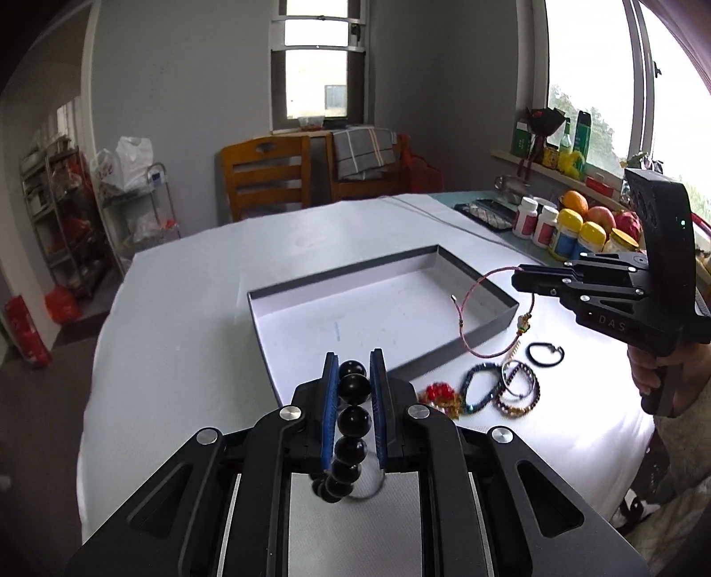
Operator: From the camera's point of view, which is nearer: the point at (247, 481) or the point at (173, 146)? Tell me briefly.
Robot: That would be the point at (247, 481).
Operator: Is the point at (534, 409) nearer to the camera than the point at (195, 137), or the other way round? Tell me briefly.
Robot: That's the point at (534, 409).
Operator: How far back from the lens is the point at (300, 186)? Round it. Tell me briefly.
Robot: That's 122 centimetres.
Operator: Guess how far the point at (548, 188) is from the lens. Round it. Tell me briefly.
Robot: About 81 centimetres from the camera.
Operator: Where along the depth axis is the point at (367, 77), counting from the camera? Round it. Tell me briefly.
Robot: 114 centimetres.
